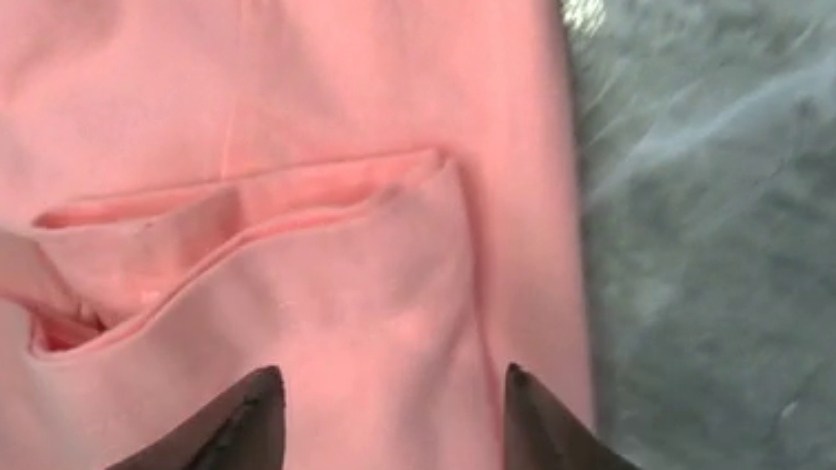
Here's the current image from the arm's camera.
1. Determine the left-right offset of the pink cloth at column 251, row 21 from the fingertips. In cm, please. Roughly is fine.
3 left
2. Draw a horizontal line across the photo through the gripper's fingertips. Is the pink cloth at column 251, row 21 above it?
yes
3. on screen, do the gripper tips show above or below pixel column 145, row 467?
above
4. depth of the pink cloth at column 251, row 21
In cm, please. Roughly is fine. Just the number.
19
